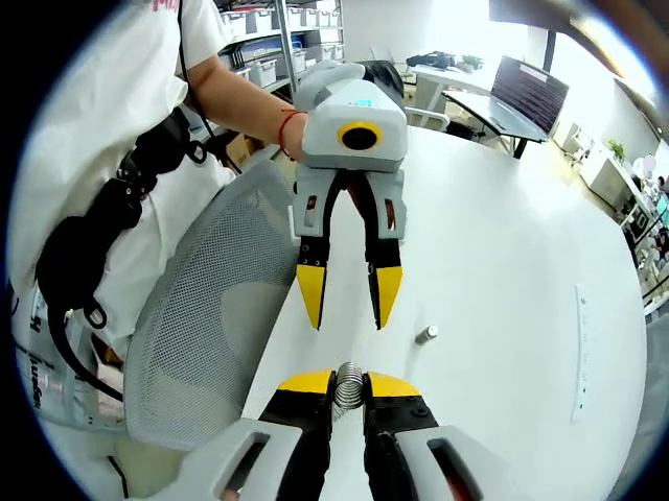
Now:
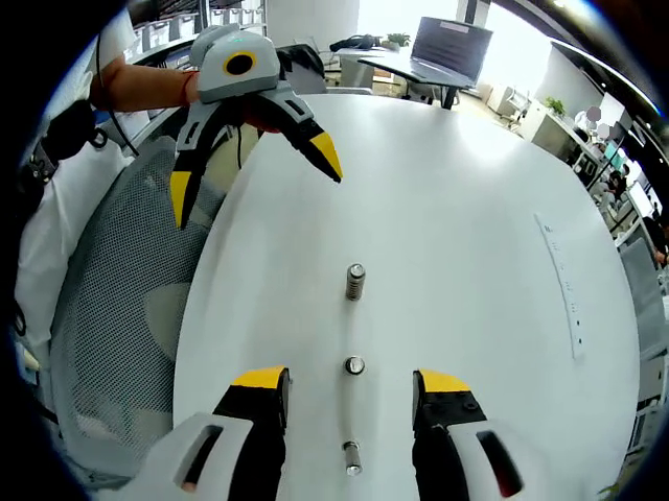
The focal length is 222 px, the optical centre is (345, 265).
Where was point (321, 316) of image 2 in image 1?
[390, 351]
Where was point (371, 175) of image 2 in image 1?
[446, 232]
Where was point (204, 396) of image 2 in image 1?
hidden
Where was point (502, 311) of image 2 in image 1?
[522, 368]
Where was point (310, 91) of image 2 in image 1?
hidden
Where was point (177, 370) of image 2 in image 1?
[256, 370]
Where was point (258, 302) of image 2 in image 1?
[342, 330]
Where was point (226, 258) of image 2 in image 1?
hidden
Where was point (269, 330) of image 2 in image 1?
[347, 354]
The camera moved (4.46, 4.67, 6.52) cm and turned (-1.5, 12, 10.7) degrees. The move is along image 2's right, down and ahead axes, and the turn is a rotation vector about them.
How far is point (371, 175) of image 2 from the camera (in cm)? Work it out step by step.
Match in image 1: (446, 232)
Lens distortion: too large to triangulate
Estimated depth: about 32.3 cm
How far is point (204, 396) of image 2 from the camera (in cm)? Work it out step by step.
Match in image 1: hidden, so can't triangulate
Estimated depth: about 17.0 cm
